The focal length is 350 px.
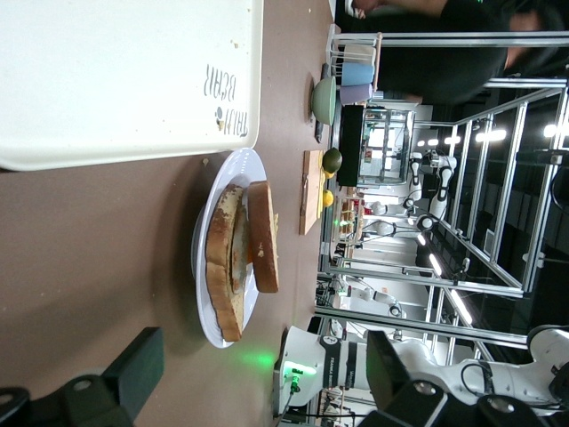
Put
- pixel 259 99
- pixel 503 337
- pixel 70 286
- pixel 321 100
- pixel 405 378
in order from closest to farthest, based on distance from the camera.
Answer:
pixel 405 378 < pixel 70 286 < pixel 259 99 < pixel 321 100 < pixel 503 337

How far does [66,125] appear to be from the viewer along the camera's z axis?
0.599 ft

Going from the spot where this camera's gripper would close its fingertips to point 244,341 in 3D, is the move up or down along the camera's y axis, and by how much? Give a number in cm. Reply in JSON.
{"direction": "down", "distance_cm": 13.5}

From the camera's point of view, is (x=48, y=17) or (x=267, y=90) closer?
(x=48, y=17)

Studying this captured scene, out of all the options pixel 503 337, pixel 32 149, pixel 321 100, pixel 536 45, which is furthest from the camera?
pixel 503 337

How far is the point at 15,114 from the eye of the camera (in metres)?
0.15

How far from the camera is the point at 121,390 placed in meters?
0.12

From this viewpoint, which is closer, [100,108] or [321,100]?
[100,108]

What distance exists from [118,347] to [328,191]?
111.3 centimetres

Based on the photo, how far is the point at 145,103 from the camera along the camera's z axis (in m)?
0.25

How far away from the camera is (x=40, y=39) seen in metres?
0.16

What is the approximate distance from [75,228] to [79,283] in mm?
34

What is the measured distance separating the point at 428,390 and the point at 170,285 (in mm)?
254

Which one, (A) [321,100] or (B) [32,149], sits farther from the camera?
(A) [321,100]

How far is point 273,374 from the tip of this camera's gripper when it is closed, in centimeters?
71.4

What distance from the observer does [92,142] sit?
0.20 m

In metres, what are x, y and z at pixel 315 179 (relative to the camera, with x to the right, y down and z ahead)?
(0.086, -0.118, 1.065)

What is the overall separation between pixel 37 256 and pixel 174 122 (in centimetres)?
15.3

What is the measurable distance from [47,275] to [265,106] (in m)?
0.42

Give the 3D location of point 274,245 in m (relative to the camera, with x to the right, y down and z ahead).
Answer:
(-0.012, 0.025, 0.311)

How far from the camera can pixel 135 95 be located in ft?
0.77

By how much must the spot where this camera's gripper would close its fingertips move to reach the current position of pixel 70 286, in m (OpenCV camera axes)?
(-0.116, -0.022, 0.035)

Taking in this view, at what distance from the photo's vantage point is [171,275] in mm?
309

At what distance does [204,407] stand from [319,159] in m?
0.85

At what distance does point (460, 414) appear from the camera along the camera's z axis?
0.10 m

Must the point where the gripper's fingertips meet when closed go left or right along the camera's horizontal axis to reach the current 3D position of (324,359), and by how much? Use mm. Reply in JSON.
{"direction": "right", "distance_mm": 100}

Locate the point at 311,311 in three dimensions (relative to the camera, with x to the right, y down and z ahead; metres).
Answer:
(0.103, 0.400, 1.460)
